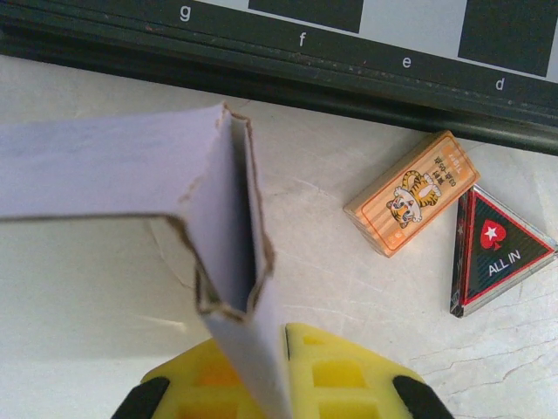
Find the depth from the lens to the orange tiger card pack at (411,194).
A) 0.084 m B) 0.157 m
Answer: B
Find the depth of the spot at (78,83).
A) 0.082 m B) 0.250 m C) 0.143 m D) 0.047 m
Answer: C
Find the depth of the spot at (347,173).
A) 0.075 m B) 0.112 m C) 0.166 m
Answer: C
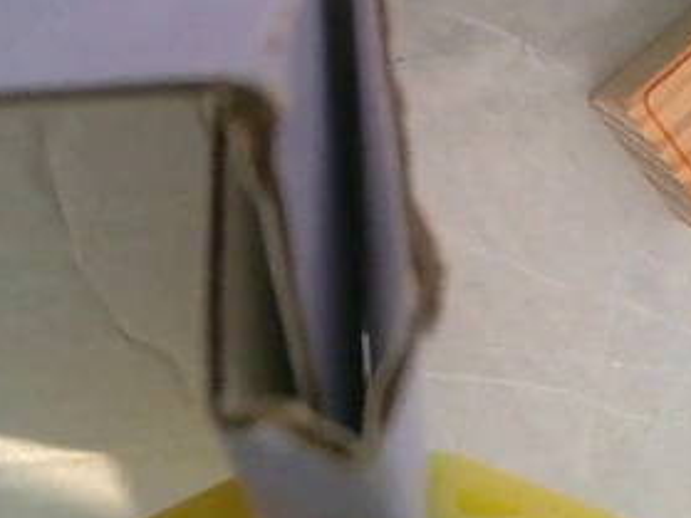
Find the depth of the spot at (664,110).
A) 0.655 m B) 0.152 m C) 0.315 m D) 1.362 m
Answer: B
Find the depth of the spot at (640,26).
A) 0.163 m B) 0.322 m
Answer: A
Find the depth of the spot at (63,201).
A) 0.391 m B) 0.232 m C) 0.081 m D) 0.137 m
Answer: D
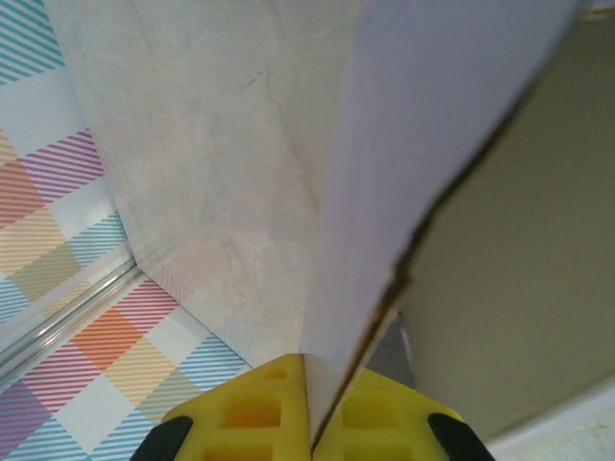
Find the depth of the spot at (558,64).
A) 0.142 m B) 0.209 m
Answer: A
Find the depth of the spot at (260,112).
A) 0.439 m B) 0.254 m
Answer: B
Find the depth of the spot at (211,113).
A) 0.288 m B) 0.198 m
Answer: A
